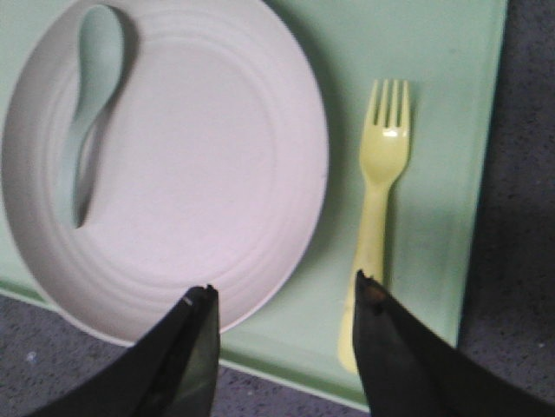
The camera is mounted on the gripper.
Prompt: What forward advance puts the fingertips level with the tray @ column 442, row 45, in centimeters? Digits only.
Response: 14.6

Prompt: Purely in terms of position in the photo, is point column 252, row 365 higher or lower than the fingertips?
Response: Lower

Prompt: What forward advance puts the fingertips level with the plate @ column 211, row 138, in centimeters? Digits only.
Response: 16.9

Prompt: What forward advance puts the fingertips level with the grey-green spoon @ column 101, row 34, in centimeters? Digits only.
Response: 20.3

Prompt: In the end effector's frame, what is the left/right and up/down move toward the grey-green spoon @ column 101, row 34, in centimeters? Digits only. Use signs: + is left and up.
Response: [+11.8, +7.2]

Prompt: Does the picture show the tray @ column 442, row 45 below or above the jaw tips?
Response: Above

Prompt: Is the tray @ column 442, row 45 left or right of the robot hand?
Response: right

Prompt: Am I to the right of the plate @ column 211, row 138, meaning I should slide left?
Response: Yes

